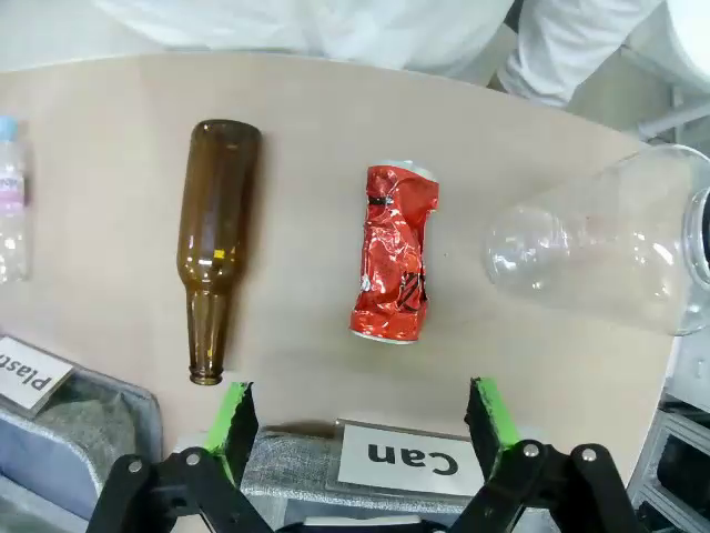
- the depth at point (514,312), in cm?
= 31.6
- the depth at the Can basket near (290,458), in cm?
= 27.0
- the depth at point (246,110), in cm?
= 31.0
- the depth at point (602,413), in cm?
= 32.1
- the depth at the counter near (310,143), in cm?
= 31.2
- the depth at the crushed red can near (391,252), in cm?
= 27.8
